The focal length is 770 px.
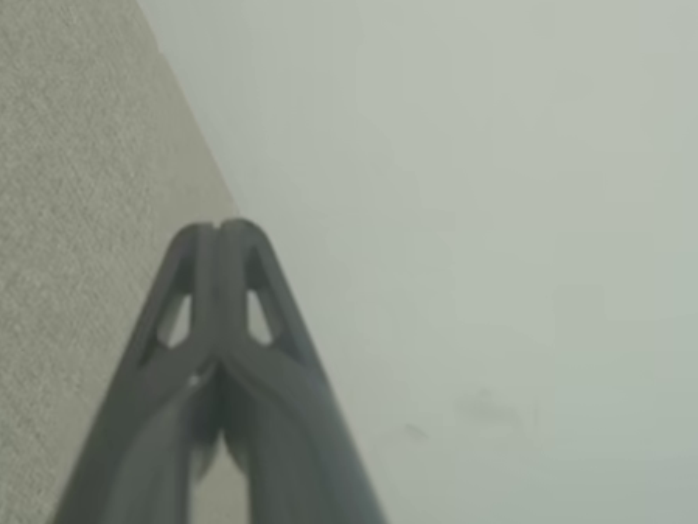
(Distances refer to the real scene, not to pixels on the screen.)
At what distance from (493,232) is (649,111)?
0.586 feet

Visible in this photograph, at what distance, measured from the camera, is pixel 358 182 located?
28.67 inches

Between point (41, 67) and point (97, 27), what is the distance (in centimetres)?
6.4

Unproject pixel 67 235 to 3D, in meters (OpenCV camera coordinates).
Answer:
(-0.103, -0.010, 0.269)

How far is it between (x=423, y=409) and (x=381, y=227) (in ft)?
0.940

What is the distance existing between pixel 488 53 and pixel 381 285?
0.276 m

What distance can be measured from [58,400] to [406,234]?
551 millimetres

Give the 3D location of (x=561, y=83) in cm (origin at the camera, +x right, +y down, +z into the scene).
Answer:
(18.1, -15.5, 66.5)

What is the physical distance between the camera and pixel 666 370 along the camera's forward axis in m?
0.906

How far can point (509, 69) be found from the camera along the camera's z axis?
653mm

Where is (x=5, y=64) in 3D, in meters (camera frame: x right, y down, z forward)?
(-0.121, -0.070, 0.252)

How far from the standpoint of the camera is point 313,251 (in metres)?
0.787

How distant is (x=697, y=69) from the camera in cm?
66.1

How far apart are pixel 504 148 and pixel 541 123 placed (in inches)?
1.53

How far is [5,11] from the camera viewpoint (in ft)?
0.848

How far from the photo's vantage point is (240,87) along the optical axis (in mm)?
658

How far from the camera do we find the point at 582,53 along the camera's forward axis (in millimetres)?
648

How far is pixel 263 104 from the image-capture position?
0.672 metres
